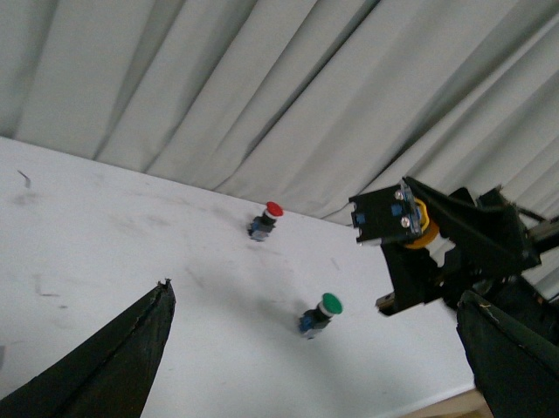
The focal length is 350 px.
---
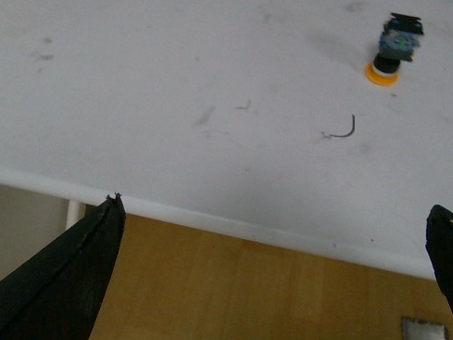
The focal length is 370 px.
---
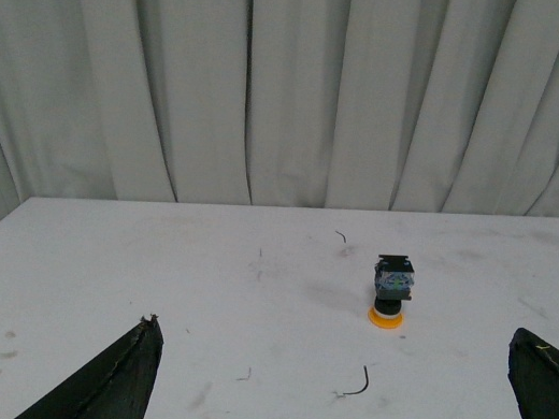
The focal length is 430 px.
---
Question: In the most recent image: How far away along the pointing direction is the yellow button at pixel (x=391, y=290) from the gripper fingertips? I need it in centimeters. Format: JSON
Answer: {"estimate_cm": 28.0}

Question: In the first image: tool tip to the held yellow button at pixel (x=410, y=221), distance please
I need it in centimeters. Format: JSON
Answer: {"estimate_cm": 11.8}

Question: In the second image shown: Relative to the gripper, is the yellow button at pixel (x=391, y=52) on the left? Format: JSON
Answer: {"estimate": false}

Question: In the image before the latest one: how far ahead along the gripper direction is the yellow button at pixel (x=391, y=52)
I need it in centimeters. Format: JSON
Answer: {"estimate_cm": 30.6}

